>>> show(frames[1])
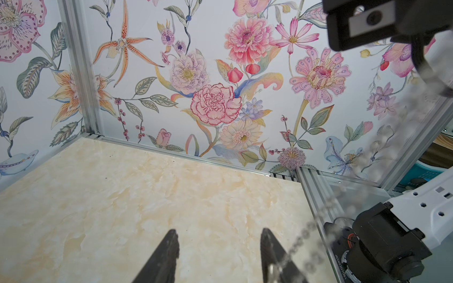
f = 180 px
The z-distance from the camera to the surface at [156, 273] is 66 millimeters.
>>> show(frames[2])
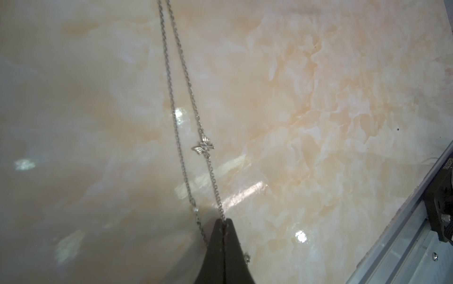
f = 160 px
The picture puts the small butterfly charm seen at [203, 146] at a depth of 99 millimeters.
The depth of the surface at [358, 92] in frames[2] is 175 millimeters.
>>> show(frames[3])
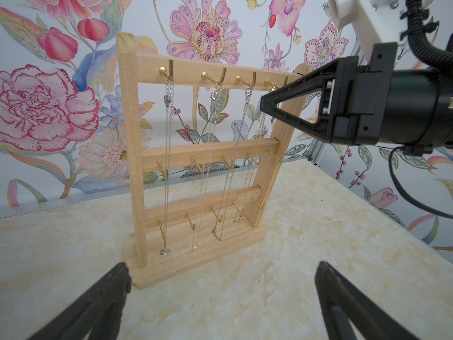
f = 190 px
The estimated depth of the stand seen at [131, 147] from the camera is 181 millimeters.
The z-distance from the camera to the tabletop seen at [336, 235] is 421 millimeters.
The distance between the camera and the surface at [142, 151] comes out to 204 millimeters.
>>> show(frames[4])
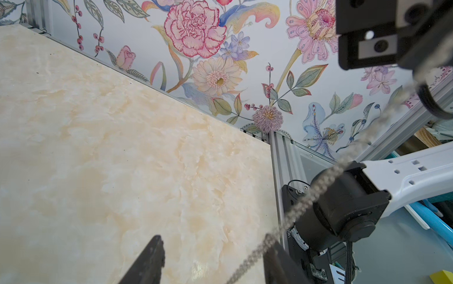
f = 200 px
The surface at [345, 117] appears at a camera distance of 582 millimeters.
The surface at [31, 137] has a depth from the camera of 277 millimeters.
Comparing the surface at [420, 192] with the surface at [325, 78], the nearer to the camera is the surface at [420, 192].
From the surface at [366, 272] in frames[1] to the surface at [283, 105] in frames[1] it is 395 millimeters.
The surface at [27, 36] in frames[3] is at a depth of 245 millimeters.
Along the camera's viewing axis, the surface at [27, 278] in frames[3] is 250 millimeters out.
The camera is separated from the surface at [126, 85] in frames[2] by 84 millimeters.
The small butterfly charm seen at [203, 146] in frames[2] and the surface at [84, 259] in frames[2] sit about 74 millimeters from each other.
